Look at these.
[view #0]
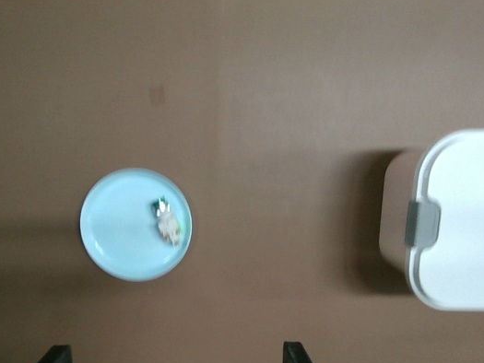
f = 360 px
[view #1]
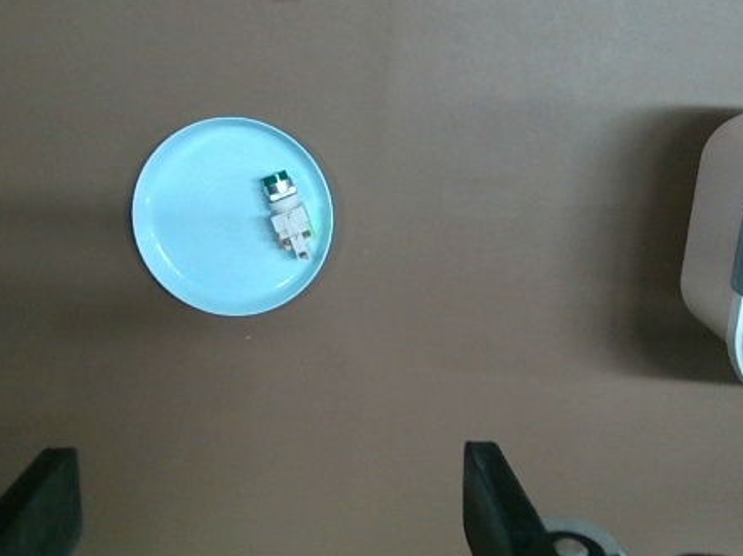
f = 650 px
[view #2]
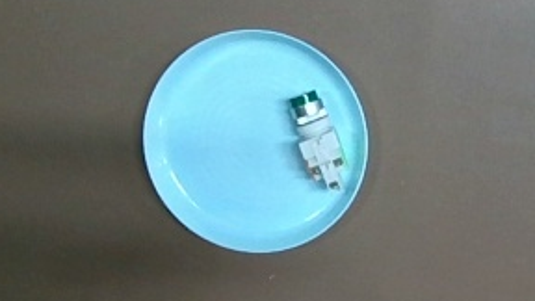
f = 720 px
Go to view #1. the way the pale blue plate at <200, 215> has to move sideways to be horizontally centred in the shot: right.
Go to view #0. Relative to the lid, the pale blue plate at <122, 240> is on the left in the image.
